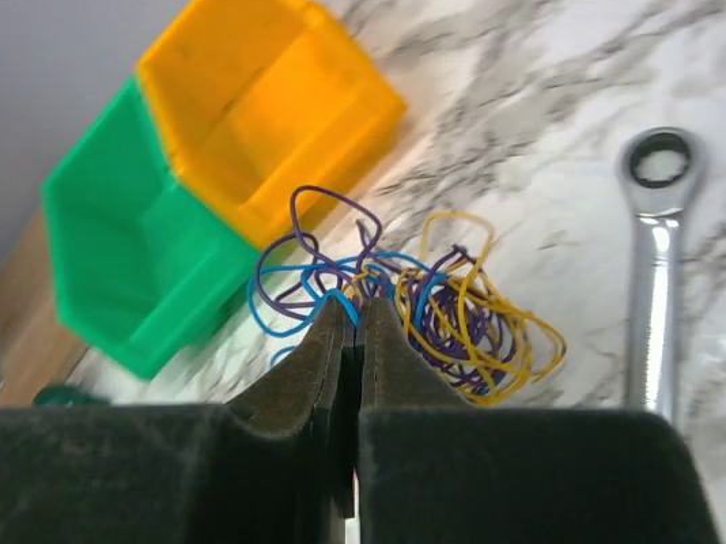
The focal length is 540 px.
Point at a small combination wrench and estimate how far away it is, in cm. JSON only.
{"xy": [658, 200], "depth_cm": 21.8}
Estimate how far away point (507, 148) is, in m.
0.279
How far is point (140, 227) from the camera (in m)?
0.453
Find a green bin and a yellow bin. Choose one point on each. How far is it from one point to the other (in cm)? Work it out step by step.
Green bin: pixel (151, 268), depth ≈ 42.2 cm
Yellow bin: pixel (268, 104), depth ≈ 40.8 cm
Offset in the image plane ≈ 15.9 cm
Depth offset = 42.2 − 40.8 = 1.4 cm
Straight-line distance = √(offset in the image plane² + depth offset²) = √(15.9² + 1.4²) = 16.0 cm
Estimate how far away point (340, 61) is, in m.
0.289
